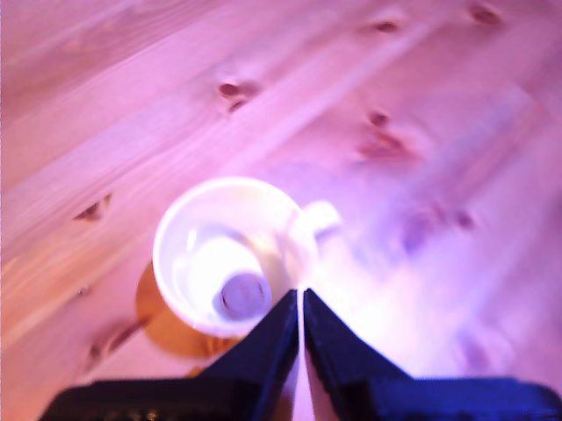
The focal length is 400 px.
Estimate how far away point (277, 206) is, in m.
0.224
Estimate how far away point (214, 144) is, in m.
0.315
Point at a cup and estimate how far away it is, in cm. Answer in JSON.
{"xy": [234, 241], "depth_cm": 27.9}
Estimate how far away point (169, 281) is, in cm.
20.3
